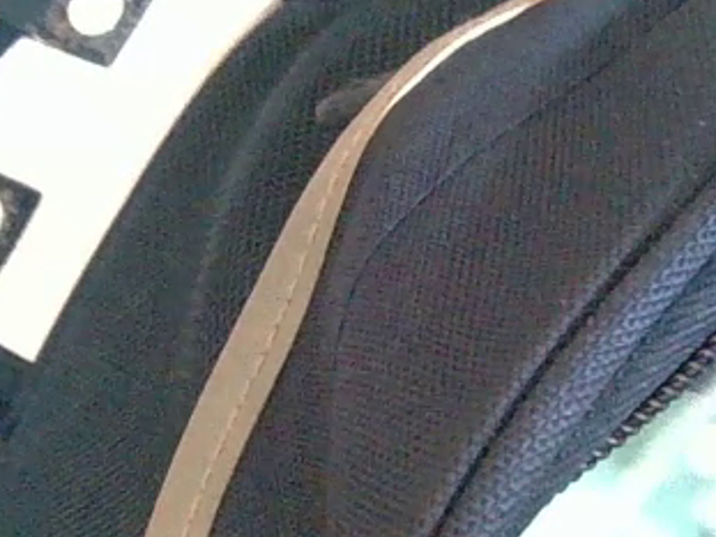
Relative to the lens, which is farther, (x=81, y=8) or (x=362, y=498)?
(x=81, y=8)

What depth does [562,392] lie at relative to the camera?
0.072 metres

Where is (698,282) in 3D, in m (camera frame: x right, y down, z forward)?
(0.029, 0.001, 0.080)

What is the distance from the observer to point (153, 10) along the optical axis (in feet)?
0.762

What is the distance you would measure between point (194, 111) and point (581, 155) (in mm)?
128

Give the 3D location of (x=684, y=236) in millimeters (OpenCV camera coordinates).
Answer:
(28, -3, 79)

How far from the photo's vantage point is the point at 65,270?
21.0 centimetres

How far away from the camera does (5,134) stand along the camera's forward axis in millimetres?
227

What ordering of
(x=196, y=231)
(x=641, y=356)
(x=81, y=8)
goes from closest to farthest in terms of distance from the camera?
(x=641, y=356) < (x=196, y=231) < (x=81, y=8)

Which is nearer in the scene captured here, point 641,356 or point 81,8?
point 641,356

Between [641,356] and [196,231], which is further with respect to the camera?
[196,231]

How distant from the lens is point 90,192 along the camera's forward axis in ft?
0.707

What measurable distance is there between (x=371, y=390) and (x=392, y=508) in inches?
0.59

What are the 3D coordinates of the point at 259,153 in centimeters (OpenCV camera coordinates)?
(-1.9, -2.2, 18.0)

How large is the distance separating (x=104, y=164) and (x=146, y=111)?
0.016 m

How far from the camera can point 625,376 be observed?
77 mm

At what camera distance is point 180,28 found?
0.750 ft

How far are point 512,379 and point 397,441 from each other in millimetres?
12

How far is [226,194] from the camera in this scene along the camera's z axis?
179 mm

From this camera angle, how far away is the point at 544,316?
0.078 metres

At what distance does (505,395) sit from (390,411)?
0.013 meters

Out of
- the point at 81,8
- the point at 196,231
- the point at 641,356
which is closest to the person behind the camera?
the point at 641,356
